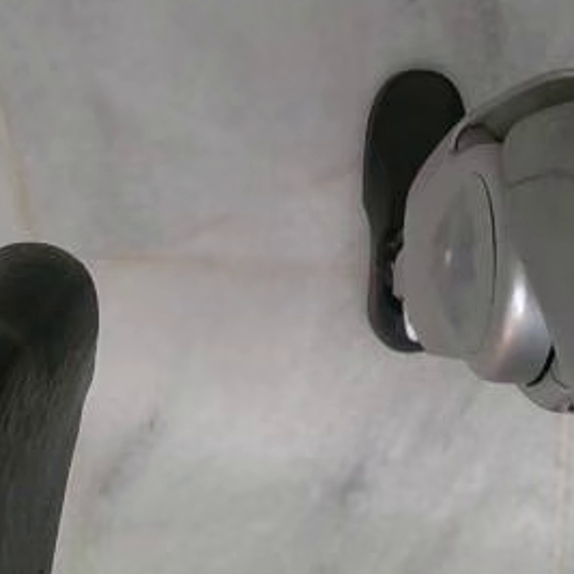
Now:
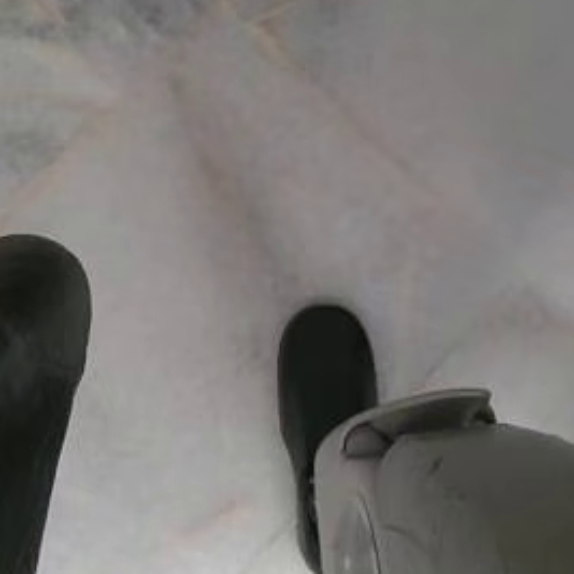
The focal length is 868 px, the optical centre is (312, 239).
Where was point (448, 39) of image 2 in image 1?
out of view
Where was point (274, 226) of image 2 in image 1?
out of view
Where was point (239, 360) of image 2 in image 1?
[394, 3]
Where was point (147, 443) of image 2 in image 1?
[289, 84]
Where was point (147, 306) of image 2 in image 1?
out of view
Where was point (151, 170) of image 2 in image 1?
out of view
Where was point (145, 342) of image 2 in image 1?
out of view
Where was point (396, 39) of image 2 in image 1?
out of view
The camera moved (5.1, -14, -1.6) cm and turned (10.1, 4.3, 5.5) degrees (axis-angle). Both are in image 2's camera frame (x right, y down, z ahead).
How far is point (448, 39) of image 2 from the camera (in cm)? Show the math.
In image 1: out of view, so can't triangulate
Estimated depth ≈ 61.5 cm
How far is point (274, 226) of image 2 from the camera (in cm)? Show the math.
In image 1: out of view, so can't triangulate
Estimated depth ≈ 61.0 cm
